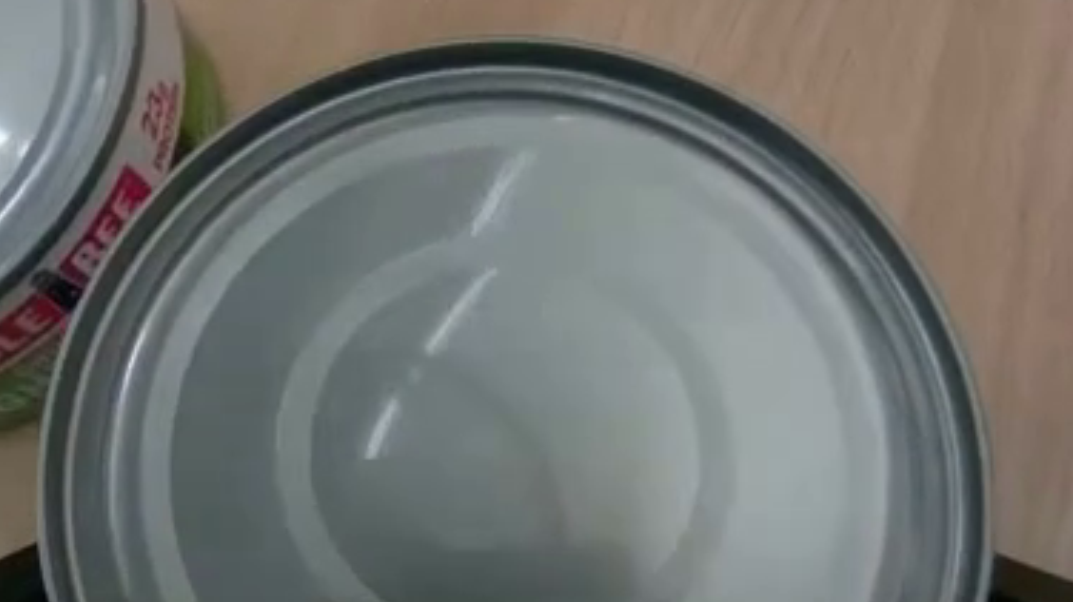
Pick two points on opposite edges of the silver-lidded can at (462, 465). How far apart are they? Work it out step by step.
Actual size ≈ 7.5 cm
Endpoints: (44, 465), (985, 465)
Size in the image = 985 − 44 = 941 px
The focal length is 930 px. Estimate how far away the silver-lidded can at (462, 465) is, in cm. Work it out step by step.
Distance from the camera = focal length × actual size ÷ size in the image = 930 × 7.5 ÷ 941 = 7.4 cm
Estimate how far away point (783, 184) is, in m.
0.076
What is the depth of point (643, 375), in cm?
7.4
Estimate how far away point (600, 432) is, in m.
0.073
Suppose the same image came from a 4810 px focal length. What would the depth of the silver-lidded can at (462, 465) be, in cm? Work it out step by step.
Distance from the camera = focal length × actual size ÷ size in the image = 4810 × 7.5 ÷ 941 = 38.3 cm
